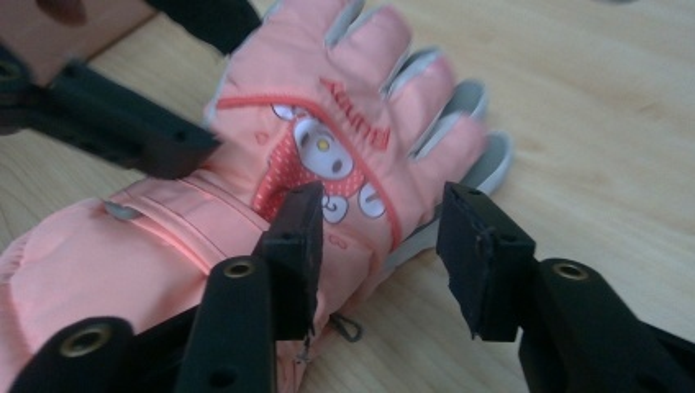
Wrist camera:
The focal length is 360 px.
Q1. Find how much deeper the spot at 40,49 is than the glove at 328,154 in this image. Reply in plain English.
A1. Estimated 13.6 centimetres.

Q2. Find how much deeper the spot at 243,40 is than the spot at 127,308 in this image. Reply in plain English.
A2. Estimated 6.1 centimetres.

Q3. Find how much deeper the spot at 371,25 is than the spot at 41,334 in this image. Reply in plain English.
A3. Estimated 5.6 centimetres.

